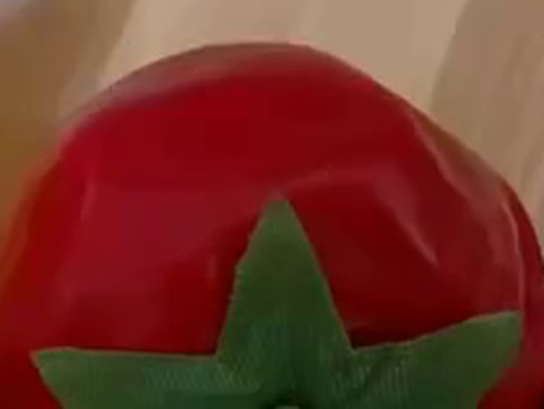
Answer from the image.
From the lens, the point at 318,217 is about 7.7 centimeters away.
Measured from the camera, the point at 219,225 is 7.6 centimeters away.
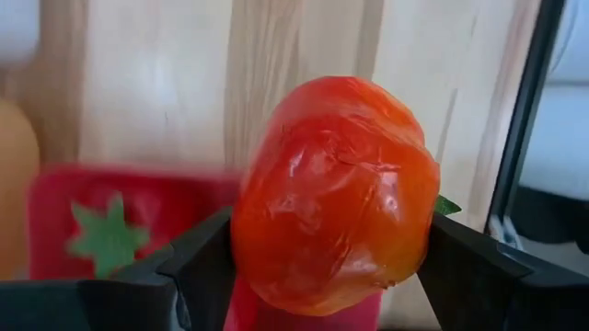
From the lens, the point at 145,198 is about 15.2 centimeters away.
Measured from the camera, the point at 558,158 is 45.0 centimeters away.
